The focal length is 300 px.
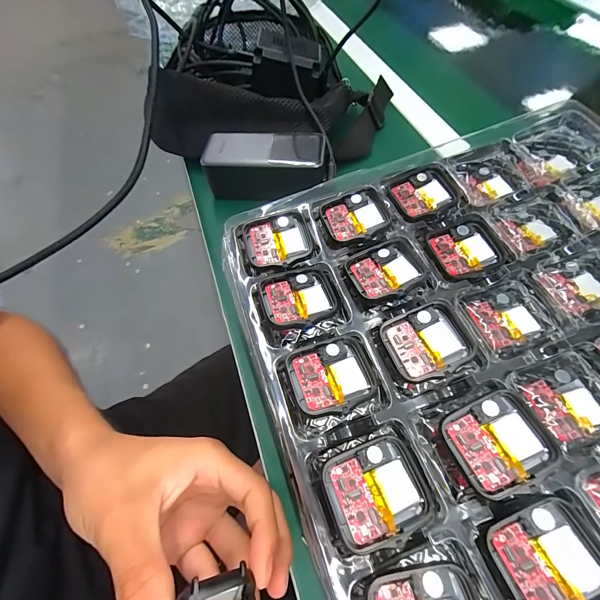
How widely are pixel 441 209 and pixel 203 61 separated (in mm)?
329

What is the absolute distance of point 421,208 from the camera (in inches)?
8.31

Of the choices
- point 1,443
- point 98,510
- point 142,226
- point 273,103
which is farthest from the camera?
point 142,226

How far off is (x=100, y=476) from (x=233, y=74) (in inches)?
16.35

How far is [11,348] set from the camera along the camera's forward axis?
27.6cm

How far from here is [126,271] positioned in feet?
3.717

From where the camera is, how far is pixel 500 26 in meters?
0.704

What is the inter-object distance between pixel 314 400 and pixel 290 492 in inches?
4.25

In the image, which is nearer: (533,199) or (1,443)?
(533,199)

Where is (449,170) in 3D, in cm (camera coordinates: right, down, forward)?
(11.2, -9.8, 22.5)

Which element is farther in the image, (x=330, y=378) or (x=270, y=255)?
(x=270, y=255)

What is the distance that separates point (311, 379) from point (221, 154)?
10.36 inches

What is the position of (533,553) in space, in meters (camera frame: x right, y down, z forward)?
(0.097, 0.105, 0.124)

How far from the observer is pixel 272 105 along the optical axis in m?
0.347

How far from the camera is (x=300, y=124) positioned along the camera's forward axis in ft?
1.159

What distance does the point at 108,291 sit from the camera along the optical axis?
3.552ft

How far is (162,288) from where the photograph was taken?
1109mm

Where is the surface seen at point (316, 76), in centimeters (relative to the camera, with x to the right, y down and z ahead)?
(1.9, -26.8, 35.9)

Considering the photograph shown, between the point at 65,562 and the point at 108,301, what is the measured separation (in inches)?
38.26

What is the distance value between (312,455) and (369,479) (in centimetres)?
2.9

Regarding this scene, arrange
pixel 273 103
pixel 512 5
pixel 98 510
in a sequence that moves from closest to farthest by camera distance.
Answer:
pixel 98 510 → pixel 273 103 → pixel 512 5

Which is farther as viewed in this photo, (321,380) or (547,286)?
(547,286)

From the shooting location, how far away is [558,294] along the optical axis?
7.09 inches
